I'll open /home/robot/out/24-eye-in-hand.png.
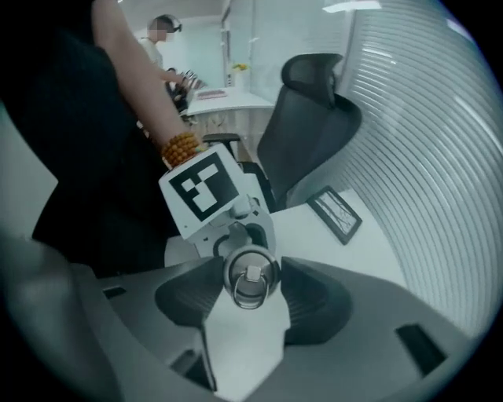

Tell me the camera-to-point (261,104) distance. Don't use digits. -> seventy centimetres
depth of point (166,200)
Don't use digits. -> nine centimetres
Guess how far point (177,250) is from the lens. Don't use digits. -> twenty-two centimetres
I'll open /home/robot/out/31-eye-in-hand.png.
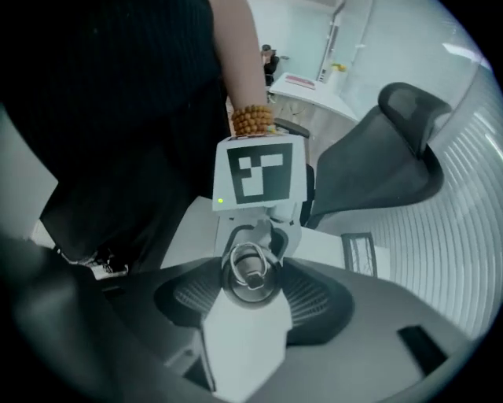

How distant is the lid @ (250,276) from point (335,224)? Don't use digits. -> sixty-six centimetres
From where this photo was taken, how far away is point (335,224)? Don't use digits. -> fifty-six centimetres
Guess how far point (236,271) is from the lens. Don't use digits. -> ten centimetres
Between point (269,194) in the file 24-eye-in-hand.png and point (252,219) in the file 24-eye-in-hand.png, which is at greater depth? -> point (269,194) in the file 24-eye-in-hand.png
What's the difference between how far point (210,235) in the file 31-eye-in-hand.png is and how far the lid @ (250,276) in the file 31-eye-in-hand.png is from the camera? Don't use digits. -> fifteen centimetres
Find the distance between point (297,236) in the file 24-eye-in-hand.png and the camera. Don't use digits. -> twenty-five centimetres
